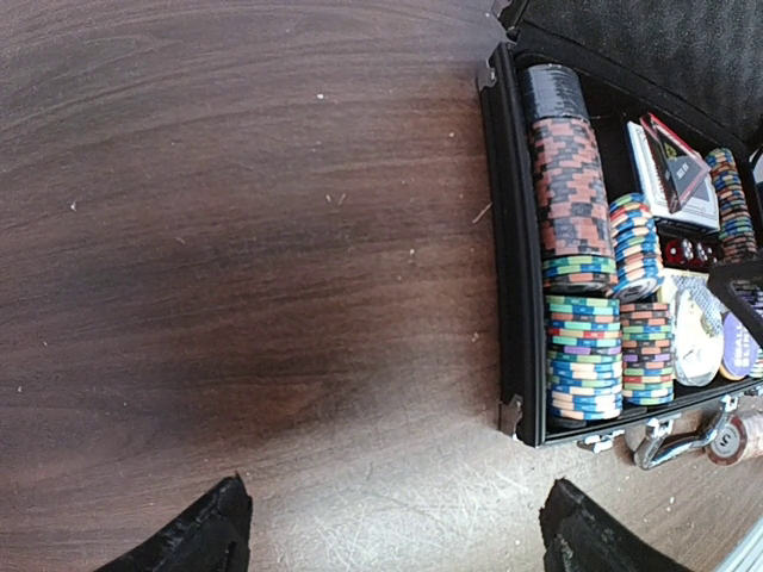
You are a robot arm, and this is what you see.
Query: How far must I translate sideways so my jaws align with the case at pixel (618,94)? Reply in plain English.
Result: 13.7 cm to the right to line up with the case.
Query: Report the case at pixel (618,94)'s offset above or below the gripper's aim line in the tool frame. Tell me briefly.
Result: Move 11.9 cm up.
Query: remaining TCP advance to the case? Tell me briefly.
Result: 17.1 cm in the pointing direction.
